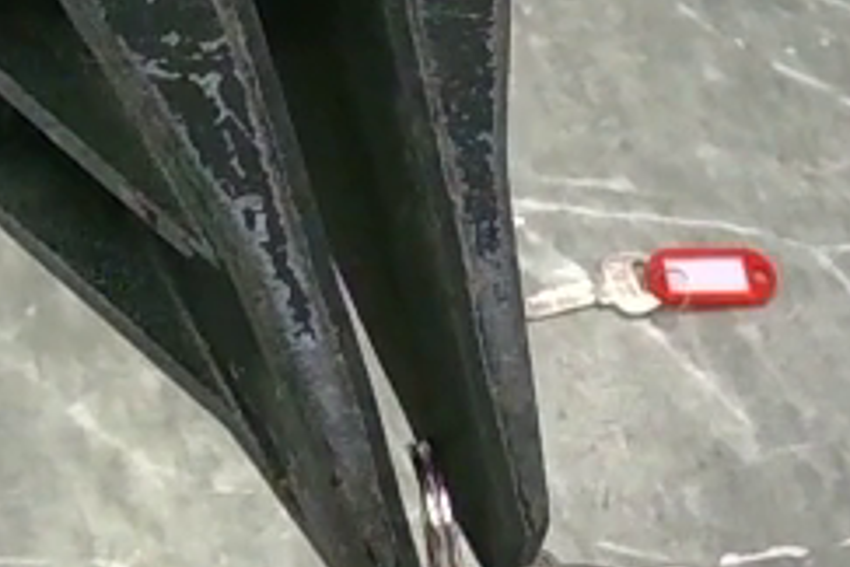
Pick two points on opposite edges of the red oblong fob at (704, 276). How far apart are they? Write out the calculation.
True size ~ 4.8 cm
Opposite edges: (645, 276), (774, 276)
Size in pixels = 774 - 645 = 129 px
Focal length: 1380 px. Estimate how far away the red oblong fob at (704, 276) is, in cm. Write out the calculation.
Depth = focal length * true size / size in pixels = 1380 * 4.8 / 129 = 51.3 cm
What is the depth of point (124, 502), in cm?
42.9
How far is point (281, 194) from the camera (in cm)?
12.5
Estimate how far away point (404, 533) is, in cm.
14.0
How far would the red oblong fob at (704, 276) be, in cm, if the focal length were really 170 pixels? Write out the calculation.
Depth = focal length * true size / size in pixels = 170 * 4.8 / 129 = 6.3 cm
